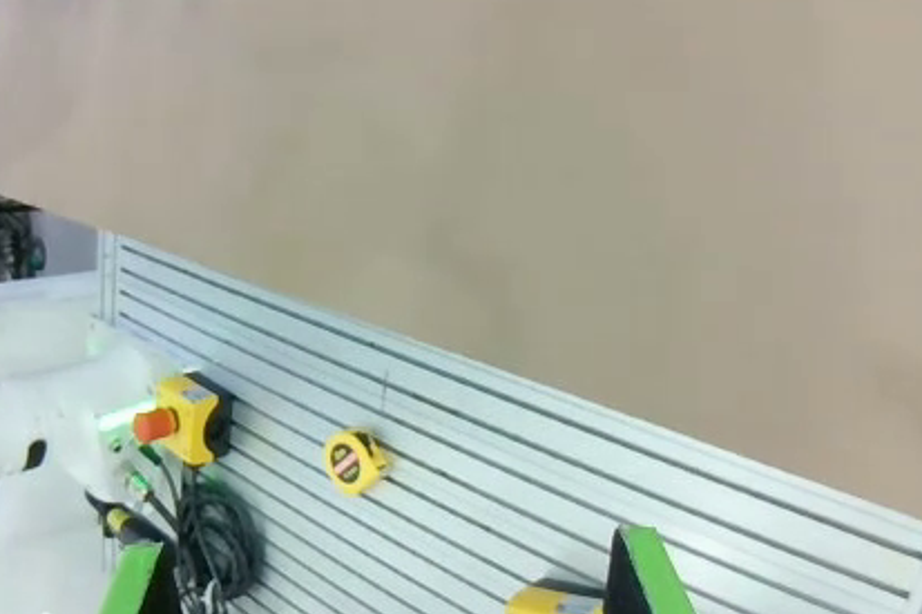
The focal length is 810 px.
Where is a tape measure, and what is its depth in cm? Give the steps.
Position in the image: (358, 463)
Edges: (338, 436), (370, 485)
Apparent span = √((370 − 338)² + (485 − 436)²) = 59 px
True span ≈ 5.5 cm
Depth = focal length × true span ÷ apparent span = 810 × 5.5 ÷ 59 = 75.5 cm
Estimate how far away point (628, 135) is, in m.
0.40
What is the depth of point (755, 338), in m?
0.37
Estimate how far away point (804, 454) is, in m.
0.36
